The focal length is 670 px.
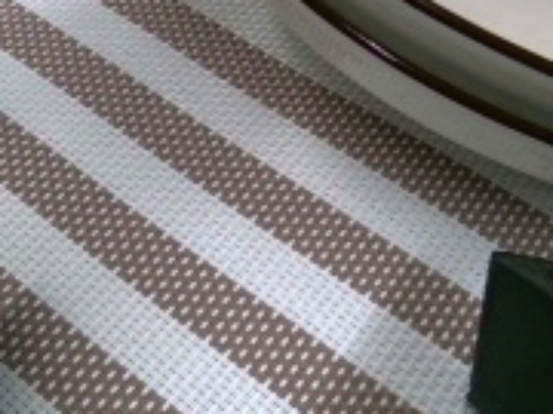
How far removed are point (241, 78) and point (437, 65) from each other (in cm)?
4.8

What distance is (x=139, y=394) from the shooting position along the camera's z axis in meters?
0.10

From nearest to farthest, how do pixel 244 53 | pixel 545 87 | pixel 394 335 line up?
pixel 545 87
pixel 394 335
pixel 244 53

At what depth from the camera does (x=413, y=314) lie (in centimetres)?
11.1

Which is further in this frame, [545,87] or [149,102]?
[149,102]

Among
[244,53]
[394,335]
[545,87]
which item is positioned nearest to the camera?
[545,87]

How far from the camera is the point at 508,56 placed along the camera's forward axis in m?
0.09

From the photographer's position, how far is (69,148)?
118mm

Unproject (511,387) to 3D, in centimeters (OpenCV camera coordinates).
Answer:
(2.9, 2.3, 8.6)

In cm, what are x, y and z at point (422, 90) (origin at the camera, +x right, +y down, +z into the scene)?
(1.9, -1.6, 9.7)

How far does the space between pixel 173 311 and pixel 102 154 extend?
0.03 m

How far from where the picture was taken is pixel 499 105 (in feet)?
0.31

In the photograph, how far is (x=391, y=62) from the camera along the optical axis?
0.10 metres

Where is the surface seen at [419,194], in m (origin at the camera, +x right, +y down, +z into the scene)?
(0.024, -0.002, 0.123)

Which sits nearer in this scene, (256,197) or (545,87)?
(545,87)

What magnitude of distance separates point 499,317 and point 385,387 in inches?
0.89

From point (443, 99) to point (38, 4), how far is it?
0.287 feet

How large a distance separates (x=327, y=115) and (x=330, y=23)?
0.03 meters

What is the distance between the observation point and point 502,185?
0.13 m

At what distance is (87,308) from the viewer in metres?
0.10

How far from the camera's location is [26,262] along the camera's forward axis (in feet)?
0.34

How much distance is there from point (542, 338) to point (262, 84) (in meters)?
0.07

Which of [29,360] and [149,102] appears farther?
[149,102]
